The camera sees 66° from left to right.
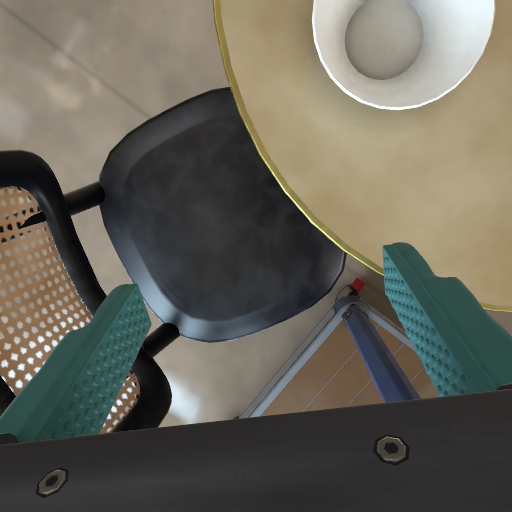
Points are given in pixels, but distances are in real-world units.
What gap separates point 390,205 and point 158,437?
382mm

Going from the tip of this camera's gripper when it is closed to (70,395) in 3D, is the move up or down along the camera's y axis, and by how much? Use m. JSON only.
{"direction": "down", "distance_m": 0.024}

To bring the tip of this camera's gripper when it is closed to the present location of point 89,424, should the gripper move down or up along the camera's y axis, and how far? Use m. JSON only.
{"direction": "down", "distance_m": 0.034}

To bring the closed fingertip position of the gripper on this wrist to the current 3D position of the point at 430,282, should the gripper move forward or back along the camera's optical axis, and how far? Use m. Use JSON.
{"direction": "back", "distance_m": 0.040}

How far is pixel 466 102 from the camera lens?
38.1cm

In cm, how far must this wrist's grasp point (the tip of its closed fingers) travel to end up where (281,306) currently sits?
58.7

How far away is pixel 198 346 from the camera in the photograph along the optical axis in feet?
4.124

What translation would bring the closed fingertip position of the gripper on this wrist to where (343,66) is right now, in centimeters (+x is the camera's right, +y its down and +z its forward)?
(7.7, -18.2, 20.1)

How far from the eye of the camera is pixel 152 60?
1.090m

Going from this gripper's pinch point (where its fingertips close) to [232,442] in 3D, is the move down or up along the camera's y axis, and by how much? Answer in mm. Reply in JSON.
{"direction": "down", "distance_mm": 17}

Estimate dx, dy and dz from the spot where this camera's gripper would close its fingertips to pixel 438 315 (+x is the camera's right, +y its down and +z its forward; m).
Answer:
(0.045, 0.003, -0.052)

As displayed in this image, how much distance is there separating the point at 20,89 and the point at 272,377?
1.112 meters

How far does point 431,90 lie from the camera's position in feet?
1.092

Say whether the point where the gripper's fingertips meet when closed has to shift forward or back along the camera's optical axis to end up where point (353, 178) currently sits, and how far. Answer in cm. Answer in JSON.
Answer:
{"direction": "forward", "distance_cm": 24.8}

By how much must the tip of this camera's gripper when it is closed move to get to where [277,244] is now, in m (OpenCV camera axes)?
(0.037, -0.032, 0.550)

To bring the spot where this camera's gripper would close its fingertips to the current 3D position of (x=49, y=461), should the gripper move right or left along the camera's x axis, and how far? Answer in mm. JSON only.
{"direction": "left", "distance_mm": 35}

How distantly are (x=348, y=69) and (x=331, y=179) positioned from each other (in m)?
0.102

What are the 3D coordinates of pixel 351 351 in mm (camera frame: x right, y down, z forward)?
(258, 258, 1065)

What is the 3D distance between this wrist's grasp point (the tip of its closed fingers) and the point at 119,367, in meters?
0.057

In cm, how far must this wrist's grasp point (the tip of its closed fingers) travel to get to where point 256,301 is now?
57.9
